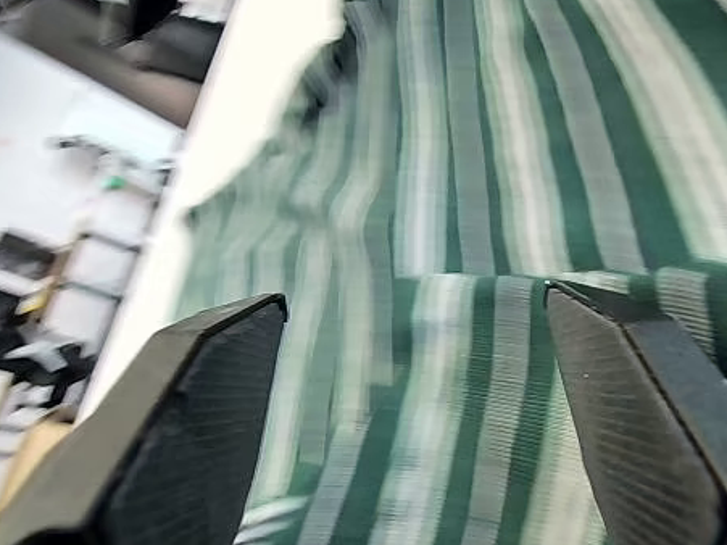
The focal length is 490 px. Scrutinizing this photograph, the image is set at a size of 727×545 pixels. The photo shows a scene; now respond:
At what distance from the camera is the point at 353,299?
17.8cm

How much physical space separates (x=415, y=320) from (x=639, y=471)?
8.5 centimetres

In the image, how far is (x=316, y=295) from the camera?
201 millimetres

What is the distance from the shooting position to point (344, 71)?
0.936 ft

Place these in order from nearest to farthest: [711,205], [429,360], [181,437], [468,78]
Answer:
1. [181,437]
2. [711,205]
3. [429,360]
4. [468,78]

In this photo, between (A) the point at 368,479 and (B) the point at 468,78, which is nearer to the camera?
(A) the point at 368,479

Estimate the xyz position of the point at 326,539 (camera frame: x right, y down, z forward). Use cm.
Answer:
(-0.9, 6.7, 12.2)

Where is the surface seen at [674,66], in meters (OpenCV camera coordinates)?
(0.074, -0.049, 0.113)

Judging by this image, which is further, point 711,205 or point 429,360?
point 429,360

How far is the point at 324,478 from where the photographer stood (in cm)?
13.5

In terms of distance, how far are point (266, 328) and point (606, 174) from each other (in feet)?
0.288

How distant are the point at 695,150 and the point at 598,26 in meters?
0.058

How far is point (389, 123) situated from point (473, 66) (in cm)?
4.7

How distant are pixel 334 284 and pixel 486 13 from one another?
11.9cm

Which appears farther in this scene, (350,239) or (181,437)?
(350,239)

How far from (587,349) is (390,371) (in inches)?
2.93

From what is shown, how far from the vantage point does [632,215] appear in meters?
0.106

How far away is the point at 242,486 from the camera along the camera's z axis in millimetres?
82

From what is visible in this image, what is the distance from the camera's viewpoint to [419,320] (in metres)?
0.140

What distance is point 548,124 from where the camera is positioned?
0.453 ft

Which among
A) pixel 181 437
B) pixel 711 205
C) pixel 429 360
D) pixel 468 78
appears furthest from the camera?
pixel 468 78

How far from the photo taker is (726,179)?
3.67 inches

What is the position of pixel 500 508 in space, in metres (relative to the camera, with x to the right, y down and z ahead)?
(0.029, 0.050, 0.101)
